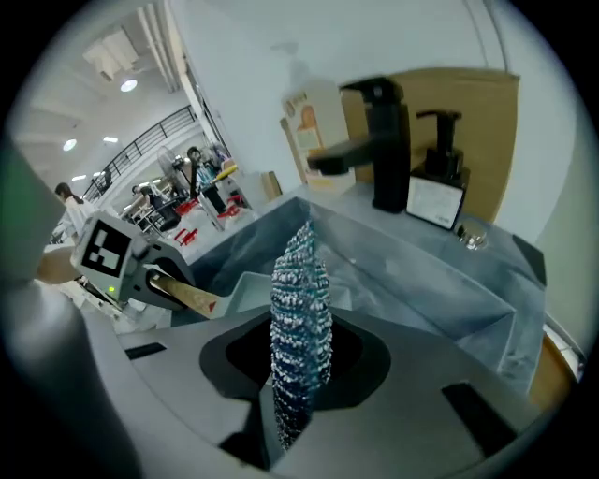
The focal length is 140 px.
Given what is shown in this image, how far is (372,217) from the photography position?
0.628 feet

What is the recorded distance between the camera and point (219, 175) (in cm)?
176.9

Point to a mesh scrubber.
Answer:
(300, 309)

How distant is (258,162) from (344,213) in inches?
37.92

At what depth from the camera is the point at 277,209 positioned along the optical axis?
12.73 inches

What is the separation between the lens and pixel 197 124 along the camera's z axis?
3540 mm

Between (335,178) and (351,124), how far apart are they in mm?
100

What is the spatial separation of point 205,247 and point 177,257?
104mm

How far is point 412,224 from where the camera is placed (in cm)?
15.5

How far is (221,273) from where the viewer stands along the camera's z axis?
0.316 m

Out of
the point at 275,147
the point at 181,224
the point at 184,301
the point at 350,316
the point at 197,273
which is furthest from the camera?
the point at 181,224

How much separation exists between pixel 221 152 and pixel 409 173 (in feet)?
14.572

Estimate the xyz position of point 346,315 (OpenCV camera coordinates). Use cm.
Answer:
(3.0, 5.0, 8.1)

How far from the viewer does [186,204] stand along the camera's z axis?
102.4 centimetres

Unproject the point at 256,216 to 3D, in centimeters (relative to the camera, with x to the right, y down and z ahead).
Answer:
(-9.8, -4.8, 31.8)

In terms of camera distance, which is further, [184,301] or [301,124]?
[301,124]

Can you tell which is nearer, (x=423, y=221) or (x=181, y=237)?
(x=423, y=221)

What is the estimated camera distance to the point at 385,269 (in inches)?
7.93
